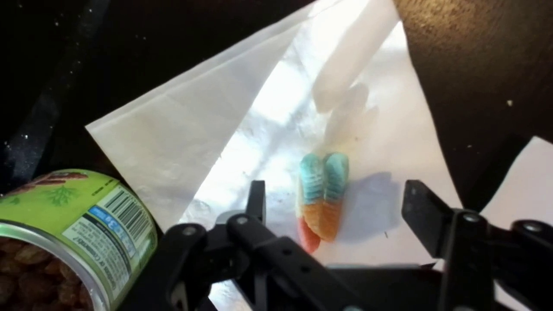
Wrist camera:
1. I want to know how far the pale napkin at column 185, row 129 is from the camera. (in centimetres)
17.5cm, roughly.
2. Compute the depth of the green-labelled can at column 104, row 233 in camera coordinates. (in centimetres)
Roughly 15.0cm from the viewpoint.
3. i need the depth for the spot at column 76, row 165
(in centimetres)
It's 18.2cm away.
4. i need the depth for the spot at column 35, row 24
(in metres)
Around 0.158m.
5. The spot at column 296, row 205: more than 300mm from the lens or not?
No
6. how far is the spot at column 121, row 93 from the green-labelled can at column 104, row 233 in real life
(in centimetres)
7.2cm
